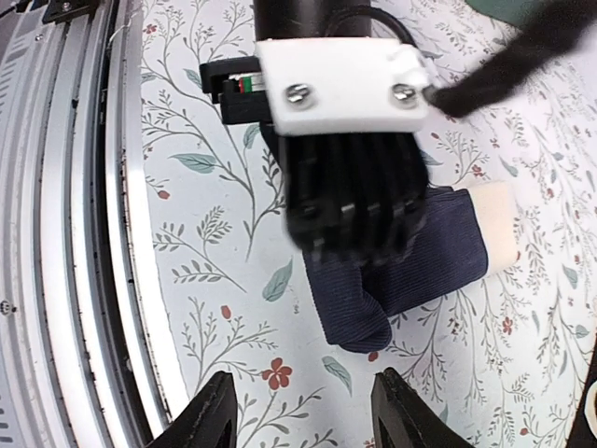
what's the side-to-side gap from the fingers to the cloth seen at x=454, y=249 It's 0.100 meters to the right.
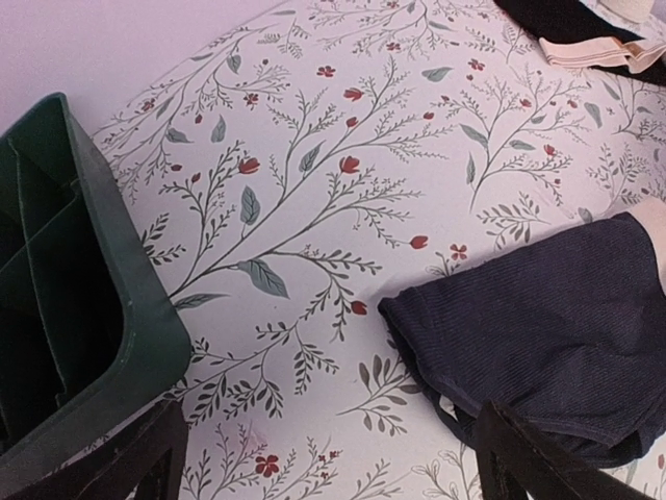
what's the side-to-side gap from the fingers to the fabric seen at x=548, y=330 It's 0.131 meters to the right.
